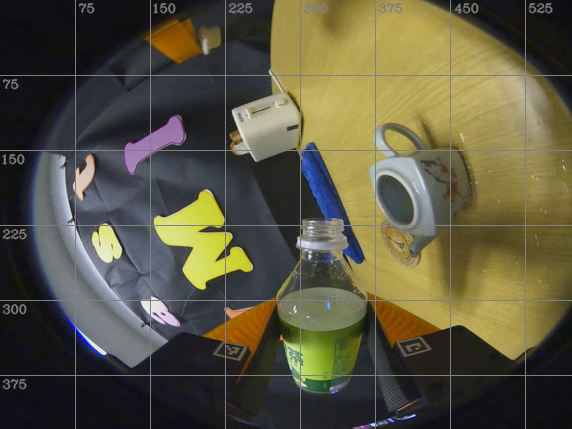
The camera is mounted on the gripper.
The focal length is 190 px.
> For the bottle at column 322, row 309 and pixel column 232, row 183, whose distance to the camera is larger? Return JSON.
{"result": "pixel column 232, row 183"}
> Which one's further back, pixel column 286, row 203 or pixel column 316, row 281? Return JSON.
{"result": "pixel column 286, row 203"}
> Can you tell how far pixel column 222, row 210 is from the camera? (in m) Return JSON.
{"result_m": 0.618}
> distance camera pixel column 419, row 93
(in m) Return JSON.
{"result_m": 0.090}
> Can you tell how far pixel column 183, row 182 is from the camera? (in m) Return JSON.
{"result_m": 0.600}
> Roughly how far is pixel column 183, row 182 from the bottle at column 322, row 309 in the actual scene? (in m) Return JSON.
{"result_m": 0.666}
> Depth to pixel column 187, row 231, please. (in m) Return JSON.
{"result_m": 0.628}
